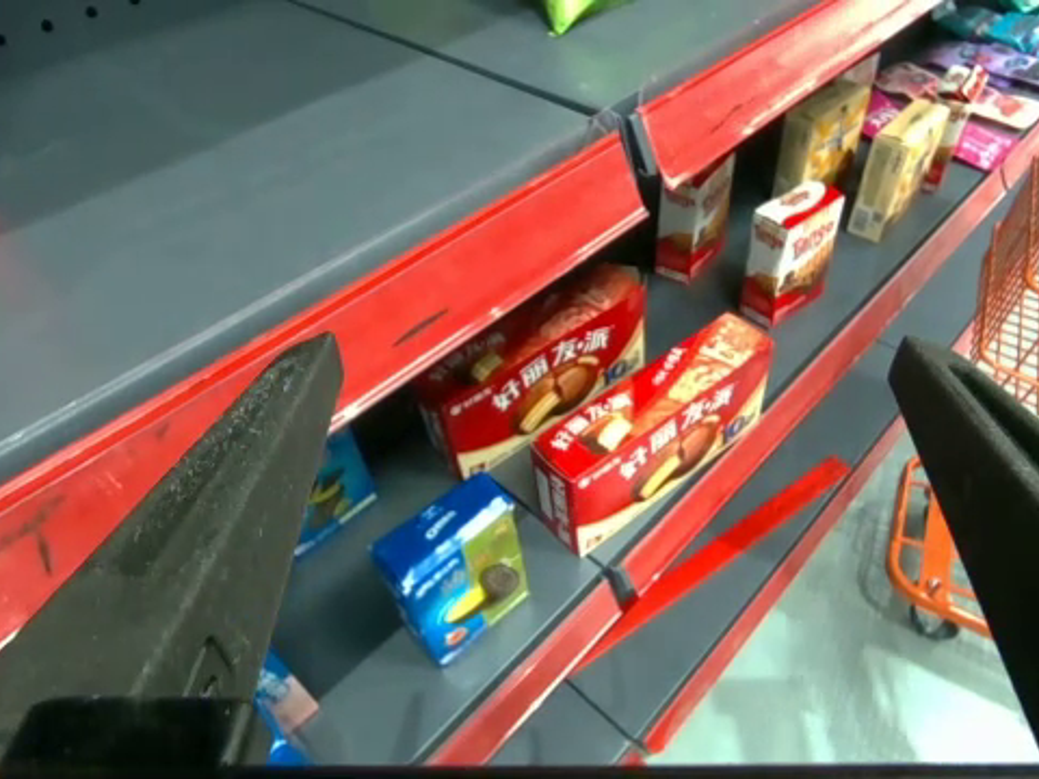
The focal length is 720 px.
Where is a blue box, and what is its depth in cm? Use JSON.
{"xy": [446, 561], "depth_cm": 49.6}
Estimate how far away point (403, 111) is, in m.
0.32
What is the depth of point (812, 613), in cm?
109.3
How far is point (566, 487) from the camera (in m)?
0.57
